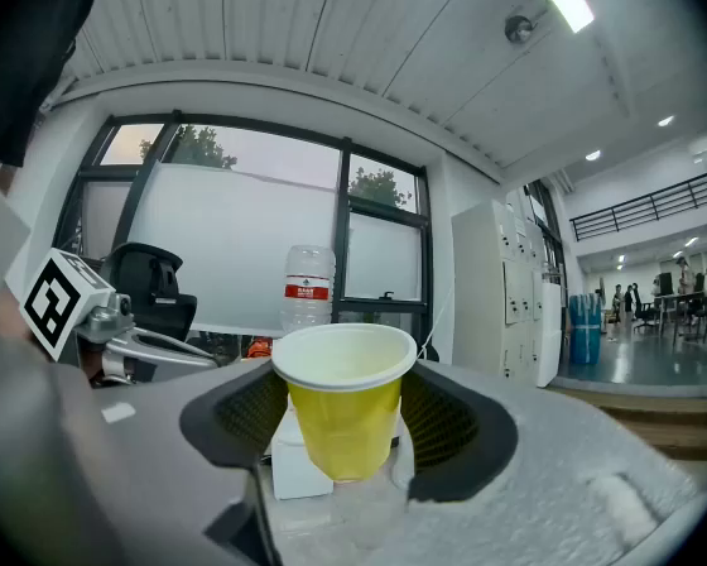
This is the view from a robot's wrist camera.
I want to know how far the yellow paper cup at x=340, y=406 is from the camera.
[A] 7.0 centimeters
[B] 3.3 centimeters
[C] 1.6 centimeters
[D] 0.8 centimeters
A
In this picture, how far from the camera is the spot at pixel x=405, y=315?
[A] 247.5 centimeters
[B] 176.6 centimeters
B
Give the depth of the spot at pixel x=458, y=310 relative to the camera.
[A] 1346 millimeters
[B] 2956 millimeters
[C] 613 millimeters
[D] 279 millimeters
A
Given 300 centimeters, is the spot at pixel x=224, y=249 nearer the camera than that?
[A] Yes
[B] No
A
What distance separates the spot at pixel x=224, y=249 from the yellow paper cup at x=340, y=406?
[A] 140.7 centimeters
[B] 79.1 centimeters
A
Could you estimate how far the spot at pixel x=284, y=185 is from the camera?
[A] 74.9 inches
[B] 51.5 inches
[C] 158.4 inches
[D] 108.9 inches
B
